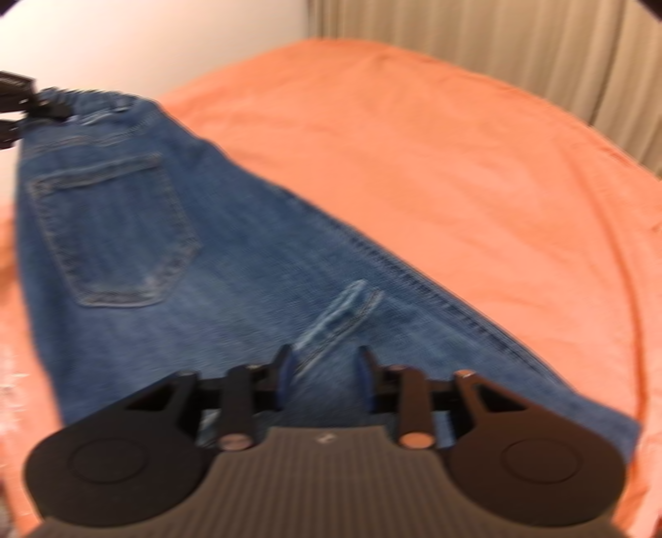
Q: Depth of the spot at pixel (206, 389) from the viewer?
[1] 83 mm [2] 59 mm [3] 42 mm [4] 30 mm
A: [1]
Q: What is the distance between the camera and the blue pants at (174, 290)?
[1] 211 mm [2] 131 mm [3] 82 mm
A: [1]
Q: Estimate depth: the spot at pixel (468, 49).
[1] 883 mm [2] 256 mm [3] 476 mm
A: [1]
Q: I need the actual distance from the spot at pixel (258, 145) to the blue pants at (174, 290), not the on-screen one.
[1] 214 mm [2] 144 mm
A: [1]
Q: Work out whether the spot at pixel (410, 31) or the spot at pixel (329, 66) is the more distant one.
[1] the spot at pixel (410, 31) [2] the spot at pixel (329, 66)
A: [1]
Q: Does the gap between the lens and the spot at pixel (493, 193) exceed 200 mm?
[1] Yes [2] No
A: [1]
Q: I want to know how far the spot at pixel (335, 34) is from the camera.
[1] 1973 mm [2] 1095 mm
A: [2]
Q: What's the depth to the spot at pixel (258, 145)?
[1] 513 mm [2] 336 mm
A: [2]
